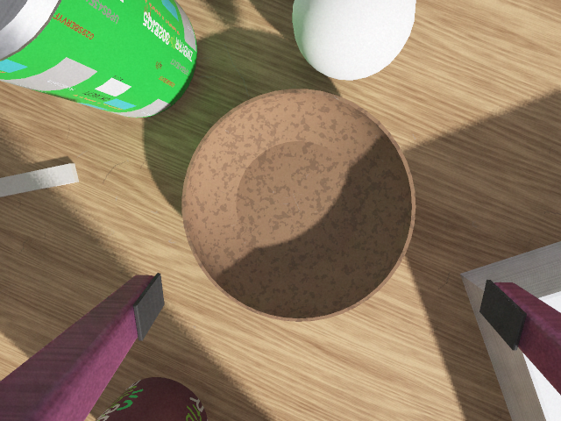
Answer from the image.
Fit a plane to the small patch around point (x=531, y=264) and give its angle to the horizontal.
90°
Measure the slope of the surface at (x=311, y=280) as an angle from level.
34°
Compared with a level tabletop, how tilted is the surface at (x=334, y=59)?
63°
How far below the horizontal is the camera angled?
81°
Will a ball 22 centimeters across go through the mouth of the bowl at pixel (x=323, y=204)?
No
